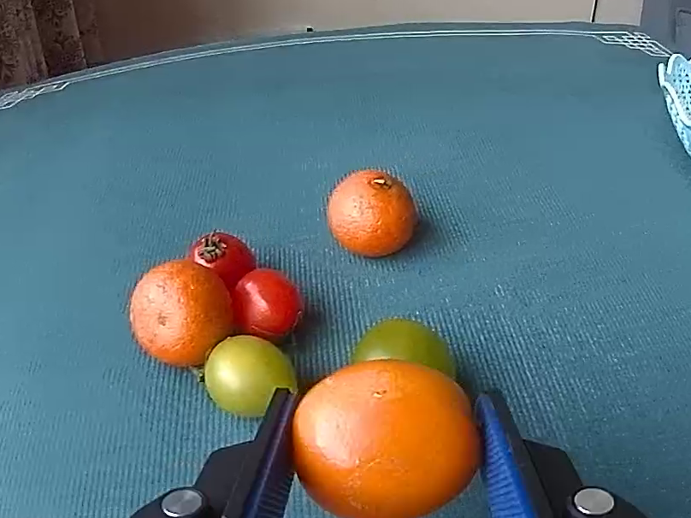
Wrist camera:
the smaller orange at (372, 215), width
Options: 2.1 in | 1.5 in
1.5 in
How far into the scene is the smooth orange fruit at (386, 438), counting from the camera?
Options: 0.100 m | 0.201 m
0.100 m
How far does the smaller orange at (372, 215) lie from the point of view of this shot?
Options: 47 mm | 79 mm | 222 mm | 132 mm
222 mm
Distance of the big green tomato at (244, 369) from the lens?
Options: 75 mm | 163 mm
163 mm
